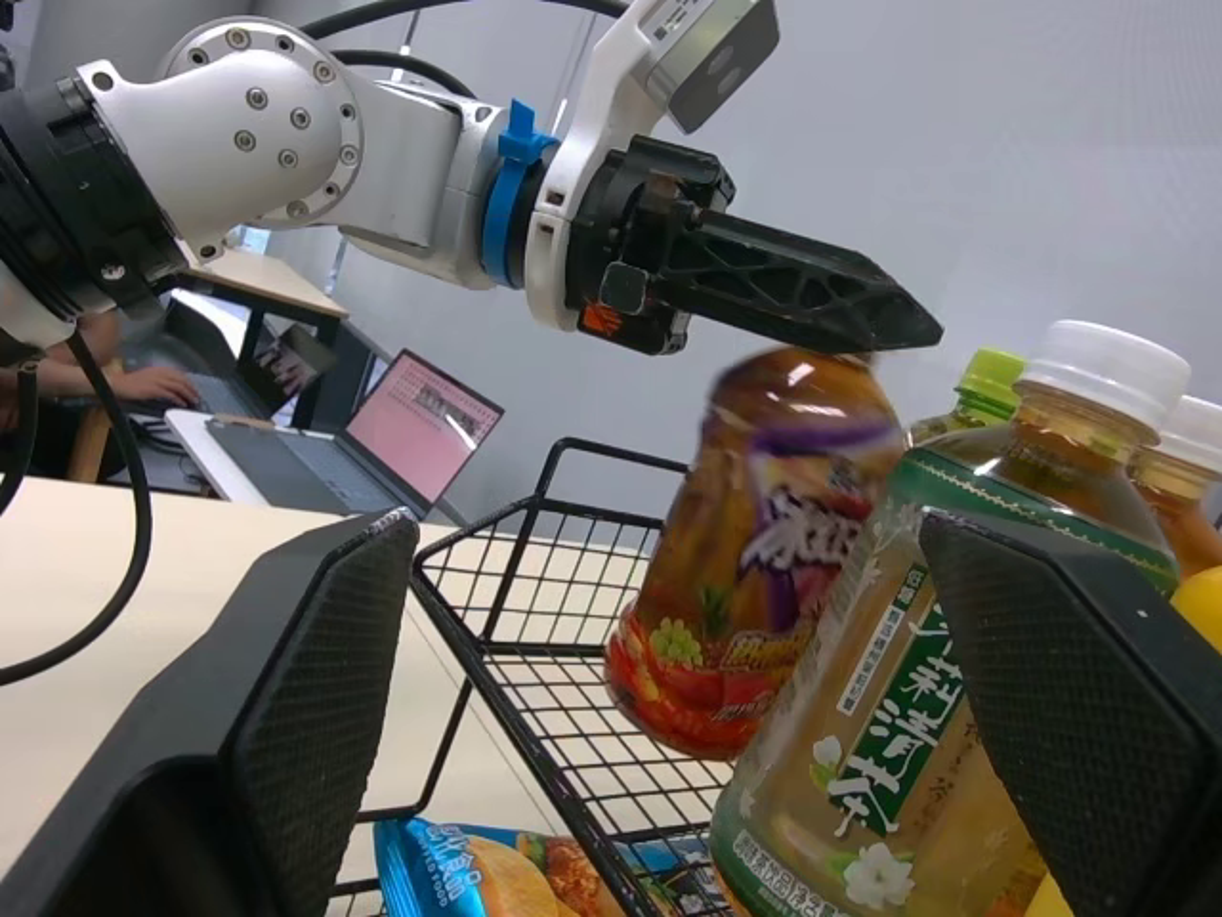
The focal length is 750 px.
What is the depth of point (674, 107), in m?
0.241
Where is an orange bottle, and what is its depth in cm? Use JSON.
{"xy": [804, 438], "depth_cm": 21.4}
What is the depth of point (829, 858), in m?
0.157
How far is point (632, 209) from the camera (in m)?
0.241
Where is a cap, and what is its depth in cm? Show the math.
Position in the image: (1100, 363)
Edge pixels: (1096, 402), (1122, 330)
Size in the image = √((1122 − 1096)² + (402 − 330)²) = 77 px
True size ≈ 1.5 cm
Distance from the camera = focal length × true size / size in the image = 750 × 1.5 / 77 = 14.6 cm
